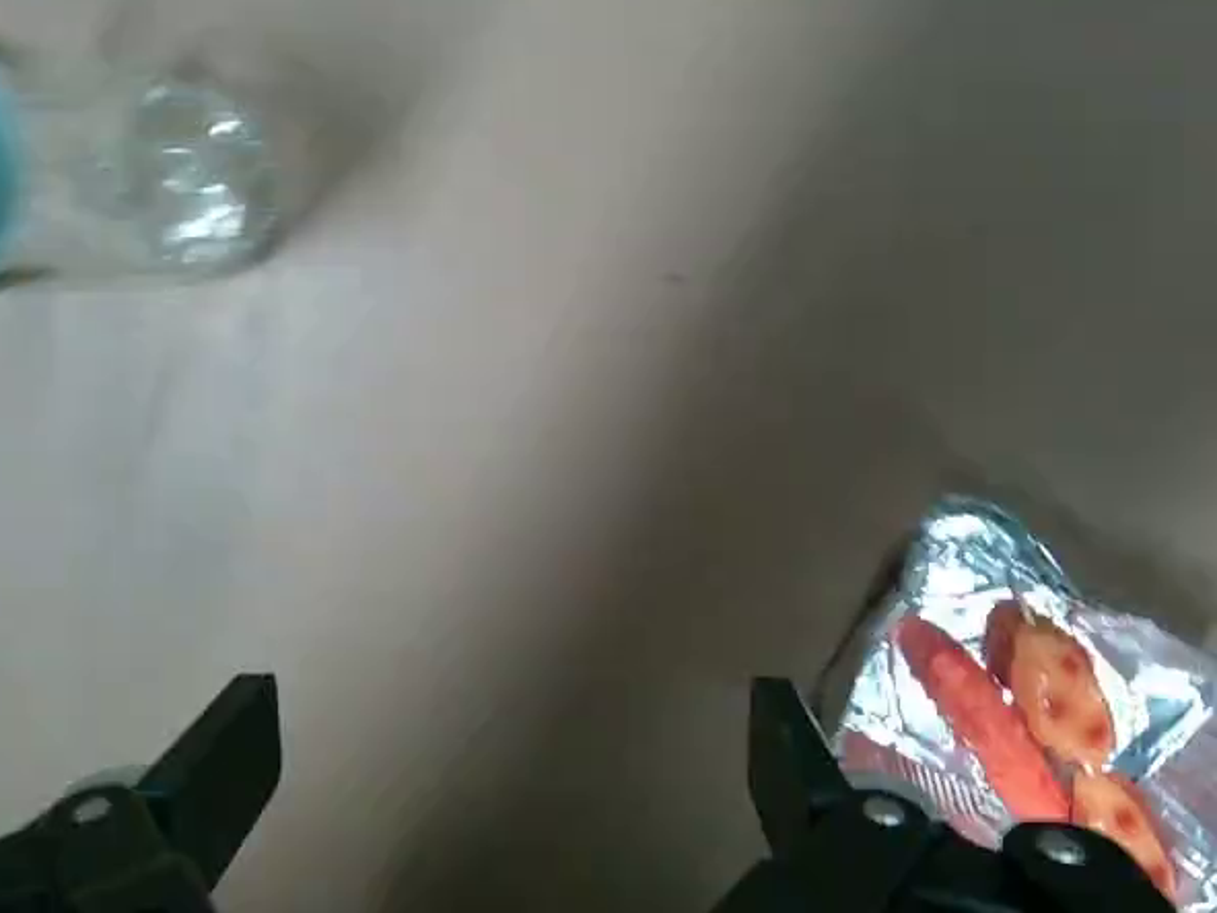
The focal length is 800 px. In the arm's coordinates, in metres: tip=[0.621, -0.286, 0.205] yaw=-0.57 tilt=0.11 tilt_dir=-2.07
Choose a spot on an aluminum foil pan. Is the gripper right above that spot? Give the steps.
Aluminum foil pan: at (1024, 674)
Spot straight below the gripper: (546, 433)
Error right in the picture ≈ 0.223 m
Error up in the picture ≈ -0.117 m
Picture right, in the arm's axes = (cos(yaw), sin(yaw)) = (cos(-0.57), sin(-0.57)) = (0.842, -0.540)
Picture up, in the arm's axes = (-sin(yaw), cos(yaw)) = (0.540, 0.842)
Move = error right · picture right + error up · picture up = 0.223 · (0.842, -0.540) + (-0.117) · (0.540, 0.842) = (0.125, -0.219) m
New position = tip + move = (0.621, -0.286) + (0.125, -0.219) = (0.746, -0.505) m
Length of the move = √(0.125² + (-0.219)²) = 0.252 m
Lined up (within 0.02 m)? 0.252 ≥ 0.02, so no
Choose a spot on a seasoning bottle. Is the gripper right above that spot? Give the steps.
Seasoning bottle: at (149, 182)
Spot straight below the gripper: (546, 433)
Error right in the picture ≈ -0.167 m
Error up in the picture ≈ 0.111 m
Picture right, in the arm's axes = (cos(yaw), sin(yaw)) = (cos(-0.57), sin(-0.57)) = (0.842, -0.540)
Picture up, in the arm's axes = (-sin(yaw), cos(yaw)) = (0.540, 0.842)
Move = error right · picture right + error up · picture up = -0.167 · (0.842, -0.540) + 0.111 · (0.540, 0.842) = (-0.081, 0.184) m
New position = tip + move = (0.621, -0.286) + (-0.081, 0.184) = (0.540, -0.102) m
Length of the move = √((-0.081)² + 0.184²) = 0.201 m
Lined up (within 0.02 m)? 0.201 ≥ 0.02, so no
